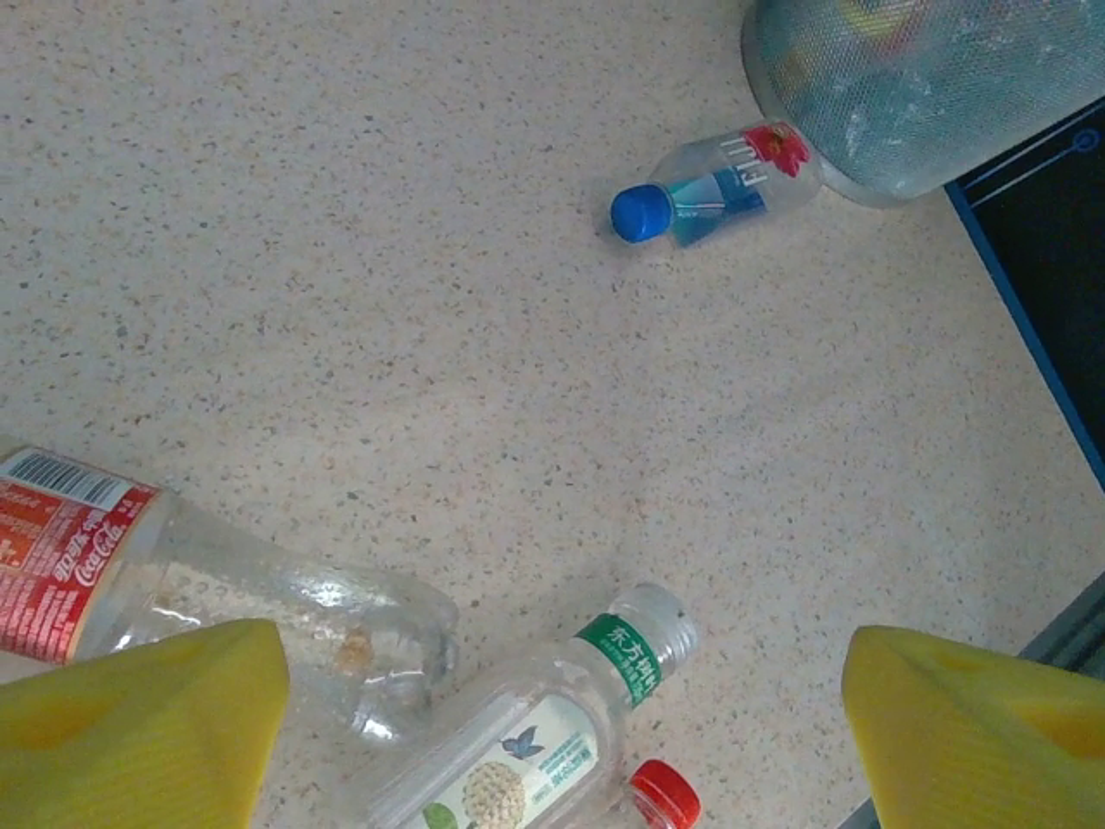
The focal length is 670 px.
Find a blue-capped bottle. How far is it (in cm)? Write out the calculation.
Pixel: (743, 177)
Edge pixels: (697, 142), (726, 226)
Apparent size = √((726 − 697)² + (226 − 142)²) = 89 px
Physical size ≈ 5.3 cm
Depth = focal length × physical size ÷ apparent size = 670 × 5.3 ÷ 89 = 39.9 cm
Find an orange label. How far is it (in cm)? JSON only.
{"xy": [66, 510], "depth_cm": 20.5}
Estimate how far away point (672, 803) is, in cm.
27.5
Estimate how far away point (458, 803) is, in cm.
22.8
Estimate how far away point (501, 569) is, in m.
0.321
